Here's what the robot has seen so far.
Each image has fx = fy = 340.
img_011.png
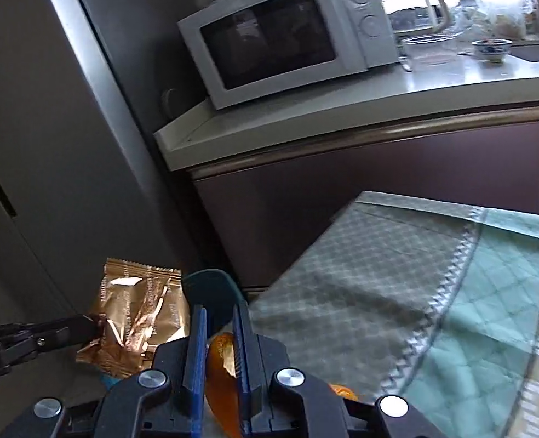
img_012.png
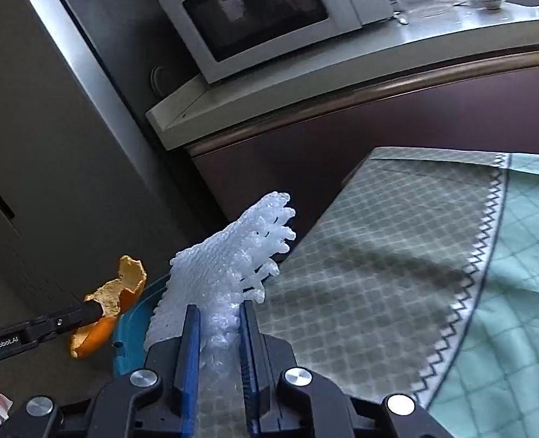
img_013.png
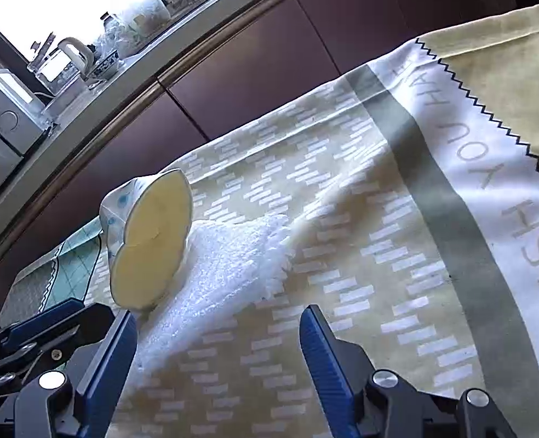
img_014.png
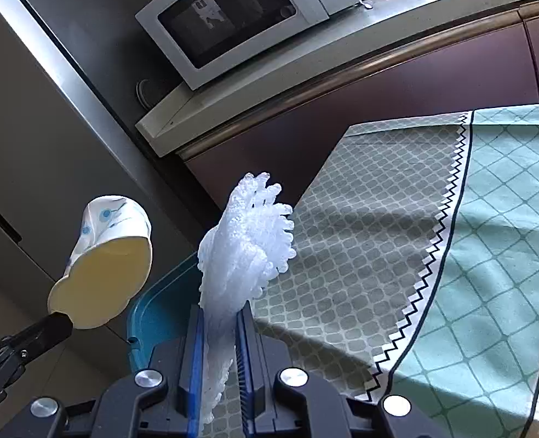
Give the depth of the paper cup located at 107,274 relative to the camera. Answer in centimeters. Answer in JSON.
{"value_cm": 16.7}
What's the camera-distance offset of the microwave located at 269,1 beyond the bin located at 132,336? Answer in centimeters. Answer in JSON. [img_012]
{"value_cm": 17.2}
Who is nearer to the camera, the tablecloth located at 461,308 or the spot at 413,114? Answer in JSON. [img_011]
{"value": "tablecloth located at 461,308"}
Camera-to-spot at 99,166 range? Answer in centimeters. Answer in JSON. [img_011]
{"value_cm": 56.0}
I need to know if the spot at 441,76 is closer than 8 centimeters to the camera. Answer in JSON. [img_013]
{"value": false}
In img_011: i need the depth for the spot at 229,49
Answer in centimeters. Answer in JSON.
{"value_cm": 67.4}
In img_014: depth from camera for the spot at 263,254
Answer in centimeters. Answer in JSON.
{"value_cm": 11.9}
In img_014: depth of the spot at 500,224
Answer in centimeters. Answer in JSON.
{"value_cm": 19.1}
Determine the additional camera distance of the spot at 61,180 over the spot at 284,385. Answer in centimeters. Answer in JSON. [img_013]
{"value_cm": 37.9}
